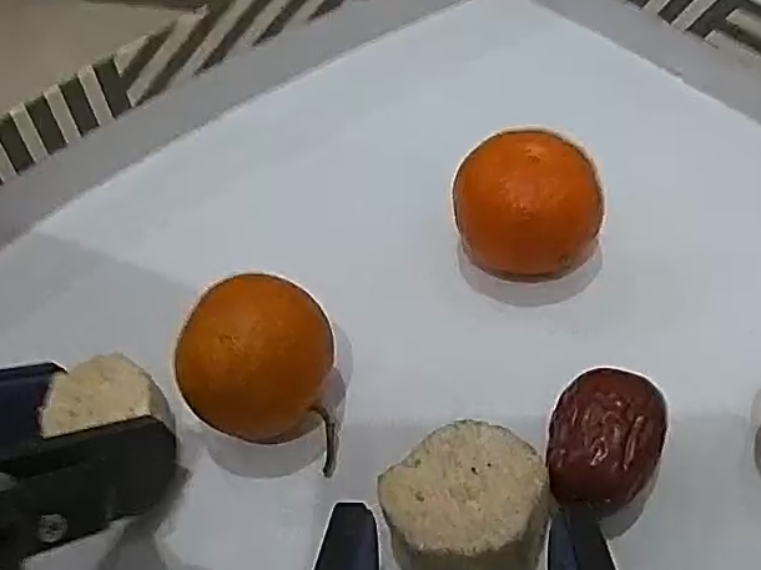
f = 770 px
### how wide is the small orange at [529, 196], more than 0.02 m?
yes

